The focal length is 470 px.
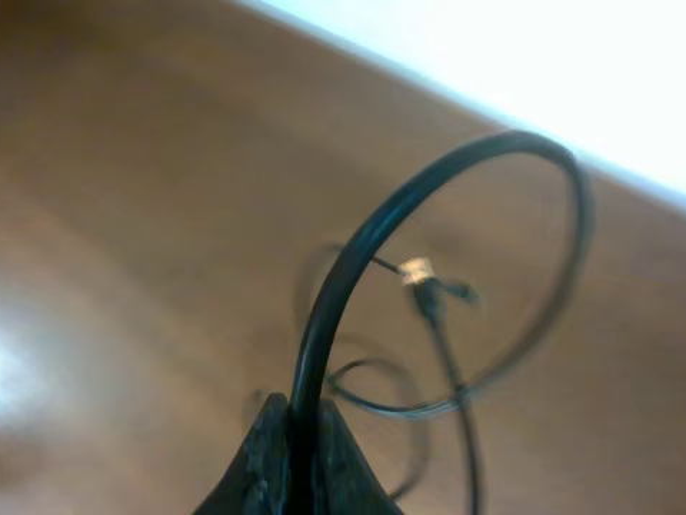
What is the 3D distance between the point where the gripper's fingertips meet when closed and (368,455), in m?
0.417

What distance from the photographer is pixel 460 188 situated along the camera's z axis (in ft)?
1.894

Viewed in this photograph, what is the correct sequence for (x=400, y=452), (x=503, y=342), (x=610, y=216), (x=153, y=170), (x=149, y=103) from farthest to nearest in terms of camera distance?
(x=149, y=103) > (x=153, y=170) > (x=610, y=216) > (x=503, y=342) > (x=400, y=452)

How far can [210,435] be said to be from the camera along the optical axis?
486mm

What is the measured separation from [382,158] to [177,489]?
448 millimetres

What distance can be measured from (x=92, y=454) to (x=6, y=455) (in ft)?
0.334

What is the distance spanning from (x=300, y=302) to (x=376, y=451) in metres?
0.177

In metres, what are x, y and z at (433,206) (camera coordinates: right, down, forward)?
(0.108, -0.061, 0.570)

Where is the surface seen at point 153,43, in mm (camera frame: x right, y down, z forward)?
(-291, -329, 687)

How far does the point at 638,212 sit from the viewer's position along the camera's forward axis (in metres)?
0.556

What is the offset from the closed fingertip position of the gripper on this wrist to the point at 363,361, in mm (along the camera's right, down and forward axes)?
(29, 78, 414)

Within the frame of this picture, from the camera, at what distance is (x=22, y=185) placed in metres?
0.608

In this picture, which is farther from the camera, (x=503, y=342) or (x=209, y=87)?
(x=209, y=87)

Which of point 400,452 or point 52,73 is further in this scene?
point 52,73

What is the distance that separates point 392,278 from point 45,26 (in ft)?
2.285

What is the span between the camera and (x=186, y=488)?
46.8 centimetres

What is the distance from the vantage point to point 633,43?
0.427 metres

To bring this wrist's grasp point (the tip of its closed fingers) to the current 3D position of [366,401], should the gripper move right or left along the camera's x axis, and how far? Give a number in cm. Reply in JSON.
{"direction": "right", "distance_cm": 3.2}

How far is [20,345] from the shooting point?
1.733 feet

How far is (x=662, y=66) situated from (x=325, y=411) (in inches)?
19.31

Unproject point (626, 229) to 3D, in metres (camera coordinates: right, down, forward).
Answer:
(0.320, -0.032, 0.549)

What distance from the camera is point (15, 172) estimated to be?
61.6 centimetres

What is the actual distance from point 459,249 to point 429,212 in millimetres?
57

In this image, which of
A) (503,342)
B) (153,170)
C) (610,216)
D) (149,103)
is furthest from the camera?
(149,103)

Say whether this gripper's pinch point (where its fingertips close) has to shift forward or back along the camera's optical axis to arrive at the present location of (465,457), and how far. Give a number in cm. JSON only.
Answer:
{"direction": "forward", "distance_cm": 37.8}

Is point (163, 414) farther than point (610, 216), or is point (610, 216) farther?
point (610, 216)

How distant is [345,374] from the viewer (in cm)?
50.4
